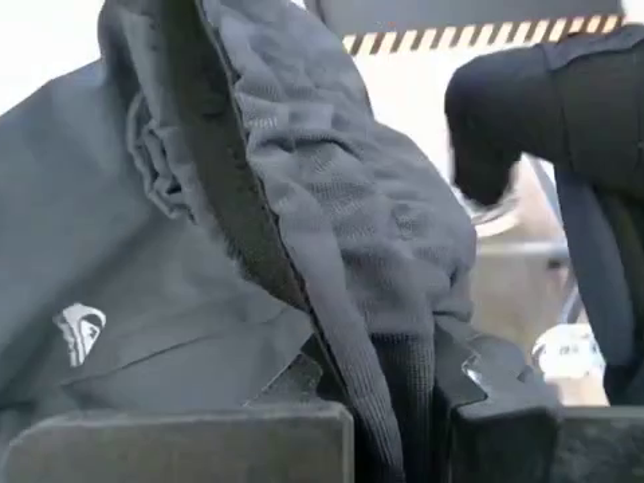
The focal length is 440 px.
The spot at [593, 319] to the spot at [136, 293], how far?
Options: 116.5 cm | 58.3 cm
58.3 cm
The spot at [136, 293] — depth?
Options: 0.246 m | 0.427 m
0.246 m
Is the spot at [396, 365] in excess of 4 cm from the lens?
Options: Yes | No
Yes
